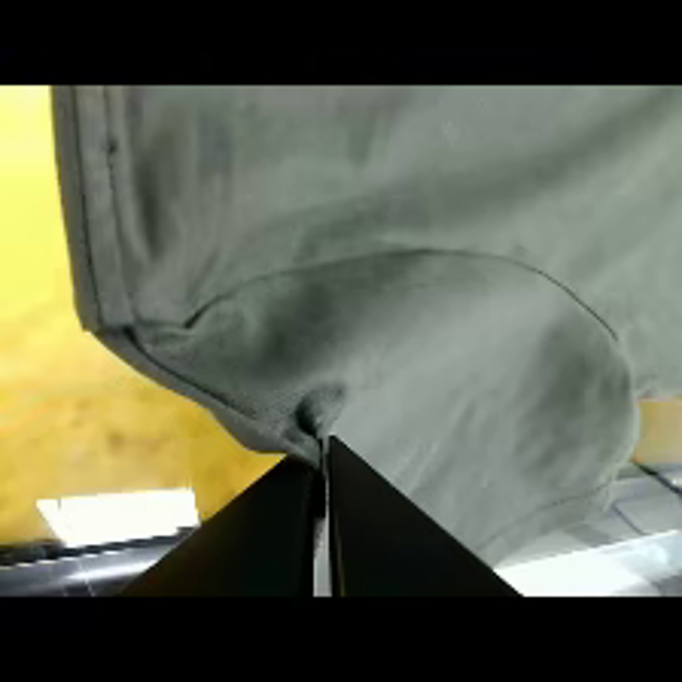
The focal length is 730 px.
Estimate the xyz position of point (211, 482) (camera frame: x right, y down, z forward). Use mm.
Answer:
(-38, 47, 263)

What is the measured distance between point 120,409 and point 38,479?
3.4 cm

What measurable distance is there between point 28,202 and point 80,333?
0.041m

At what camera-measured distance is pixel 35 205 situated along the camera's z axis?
0.621 feet

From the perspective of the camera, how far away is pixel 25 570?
0.792 feet

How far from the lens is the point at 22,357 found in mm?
208

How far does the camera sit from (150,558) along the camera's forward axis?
10.38 inches

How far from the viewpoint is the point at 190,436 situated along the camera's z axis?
0.249m

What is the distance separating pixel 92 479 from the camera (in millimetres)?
239

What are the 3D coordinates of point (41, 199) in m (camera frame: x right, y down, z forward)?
(-0.072, -0.040, 0.189)

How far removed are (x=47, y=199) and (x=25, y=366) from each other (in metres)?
0.050

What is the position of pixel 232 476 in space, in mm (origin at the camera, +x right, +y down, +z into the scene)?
(-31, 45, 267)

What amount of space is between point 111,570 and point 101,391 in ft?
0.242

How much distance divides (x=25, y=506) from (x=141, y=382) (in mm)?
55

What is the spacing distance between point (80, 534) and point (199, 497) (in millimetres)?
42

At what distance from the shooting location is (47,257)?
197 mm

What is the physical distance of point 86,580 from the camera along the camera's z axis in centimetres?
25.5

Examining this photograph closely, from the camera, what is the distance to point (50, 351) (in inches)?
8.30
